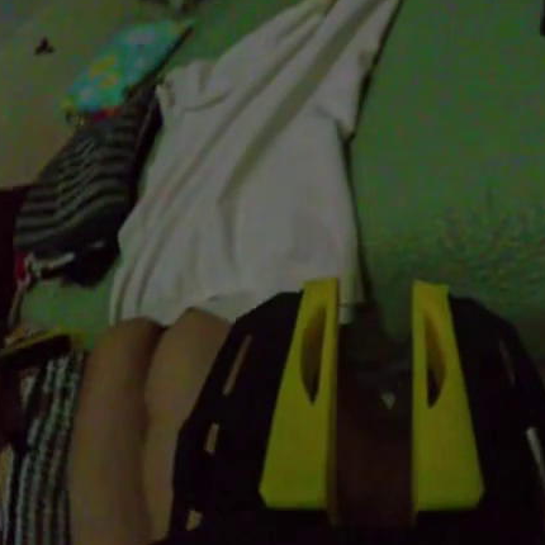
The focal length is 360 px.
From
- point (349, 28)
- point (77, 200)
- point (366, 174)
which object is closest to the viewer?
point (366, 174)

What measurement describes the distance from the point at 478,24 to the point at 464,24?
1.6 centimetres

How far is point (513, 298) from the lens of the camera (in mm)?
193

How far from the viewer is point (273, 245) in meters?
0.33

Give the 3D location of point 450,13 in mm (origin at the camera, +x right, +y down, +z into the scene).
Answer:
(168, -286, 295)

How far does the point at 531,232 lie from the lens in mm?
180

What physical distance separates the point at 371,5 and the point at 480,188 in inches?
14.19

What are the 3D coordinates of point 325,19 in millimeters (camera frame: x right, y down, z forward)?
(55, -394, 483)

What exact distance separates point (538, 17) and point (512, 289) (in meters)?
0.27

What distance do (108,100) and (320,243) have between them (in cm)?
130.0

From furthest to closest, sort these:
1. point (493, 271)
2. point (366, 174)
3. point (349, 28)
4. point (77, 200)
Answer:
point (77, 200), point (349, 28), point (366, 174), point (493, 271)

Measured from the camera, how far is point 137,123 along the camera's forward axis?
776 mm

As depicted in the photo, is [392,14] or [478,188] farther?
[392,14]

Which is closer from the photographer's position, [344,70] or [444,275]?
[444,275]

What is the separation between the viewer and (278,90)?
45.6 centimetres

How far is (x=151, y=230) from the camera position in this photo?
0.56 m

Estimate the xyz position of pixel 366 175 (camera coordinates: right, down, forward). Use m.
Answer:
(0.075, -0.081, 0.283)

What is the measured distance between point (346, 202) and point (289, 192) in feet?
0.25

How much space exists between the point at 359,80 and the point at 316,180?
4.97 inches

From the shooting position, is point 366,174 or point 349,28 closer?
point 366,174

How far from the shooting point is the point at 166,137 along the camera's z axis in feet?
2.31

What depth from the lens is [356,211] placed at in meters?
0.28

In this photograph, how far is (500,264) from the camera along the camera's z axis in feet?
0.64
